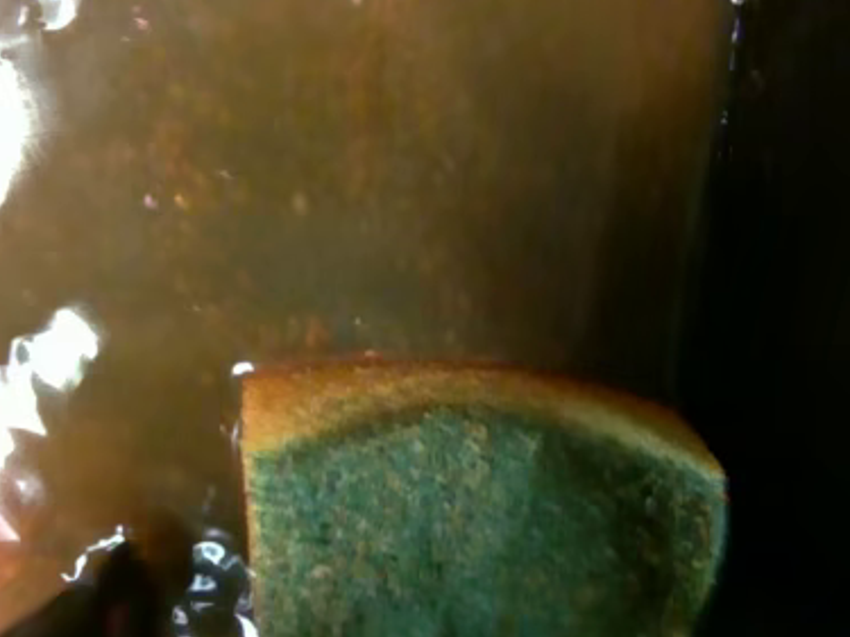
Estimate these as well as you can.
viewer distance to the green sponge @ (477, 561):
8.3 cm
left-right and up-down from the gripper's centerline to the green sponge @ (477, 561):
0.7 cm to the right, 1.3 cm up
